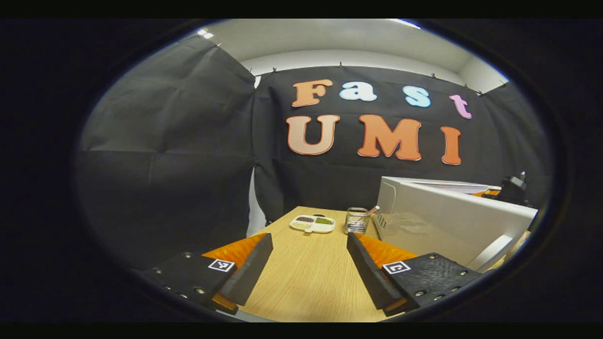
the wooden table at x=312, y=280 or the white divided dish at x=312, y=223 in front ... the wooden table
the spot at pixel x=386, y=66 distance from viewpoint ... 86.6 centimetres
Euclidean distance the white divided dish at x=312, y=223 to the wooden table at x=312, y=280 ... 35.2 centimetres
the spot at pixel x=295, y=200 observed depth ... 101.7 centimetres
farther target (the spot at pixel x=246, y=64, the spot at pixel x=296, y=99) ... the spot at pixel x=246, y=64
